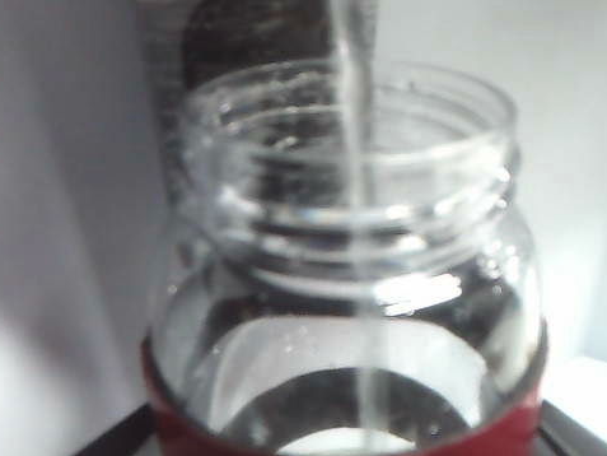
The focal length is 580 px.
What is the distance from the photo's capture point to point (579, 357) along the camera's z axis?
0.762 feet

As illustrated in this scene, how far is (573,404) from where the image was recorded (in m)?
0.237

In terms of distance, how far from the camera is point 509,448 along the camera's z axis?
0.053 meters

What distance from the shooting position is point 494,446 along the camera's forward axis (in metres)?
0.052

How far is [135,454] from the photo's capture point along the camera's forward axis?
0.056 m
